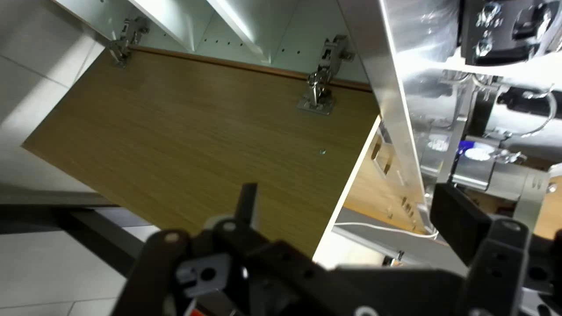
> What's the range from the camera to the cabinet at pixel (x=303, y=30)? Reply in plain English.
The cabinet at pixel (x=303, y=30) sits about 55cm away.
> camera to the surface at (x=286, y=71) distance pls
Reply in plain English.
The surface at (x=286, y=71) sits about 54cm away.
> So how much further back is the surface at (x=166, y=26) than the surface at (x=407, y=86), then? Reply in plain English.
Around 25cm, I think.
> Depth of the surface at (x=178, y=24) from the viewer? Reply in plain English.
62cm.
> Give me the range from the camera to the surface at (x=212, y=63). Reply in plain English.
Roughly 62cm from the viewpoint.
